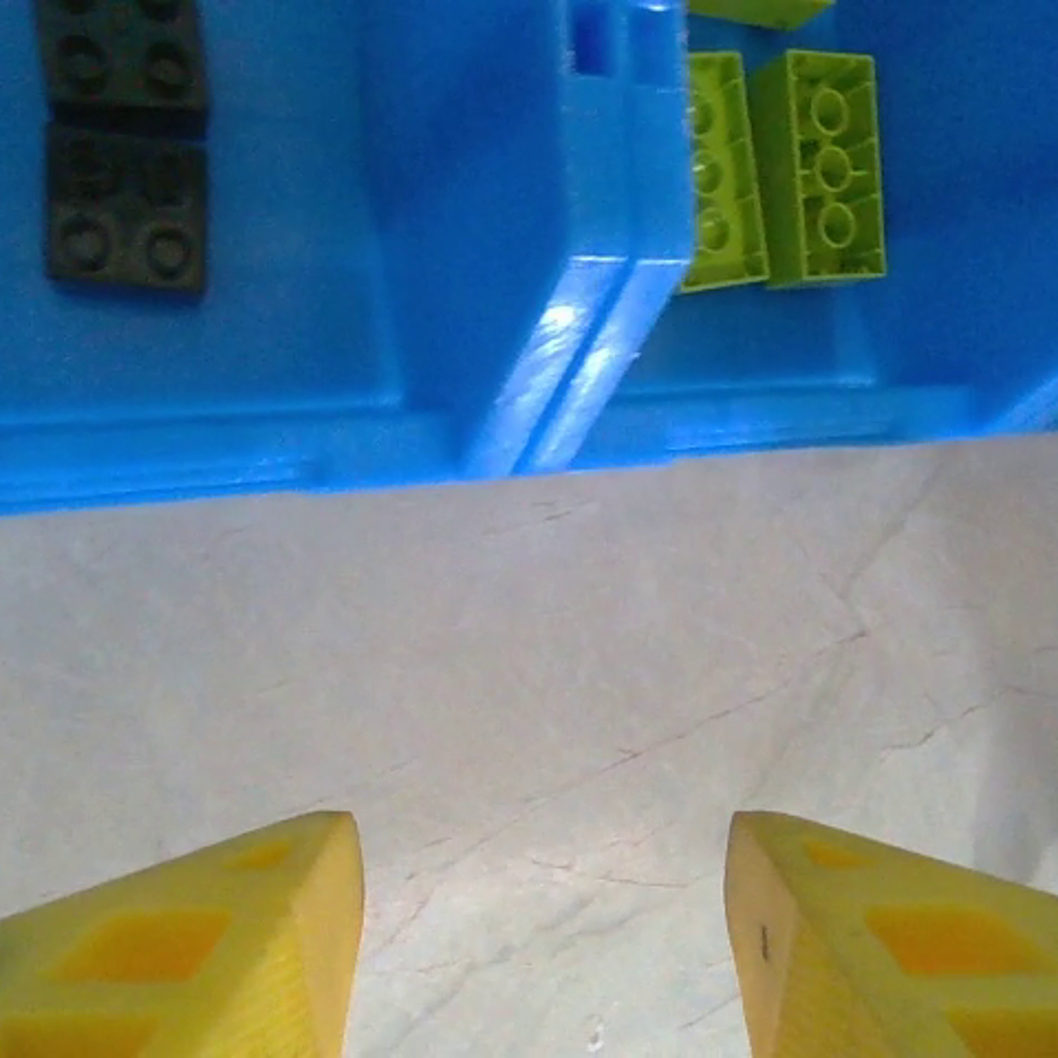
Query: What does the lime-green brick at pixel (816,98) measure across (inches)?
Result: 1.4
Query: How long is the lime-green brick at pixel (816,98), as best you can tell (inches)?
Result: 2.6
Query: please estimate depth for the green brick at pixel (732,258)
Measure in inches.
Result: 10.1
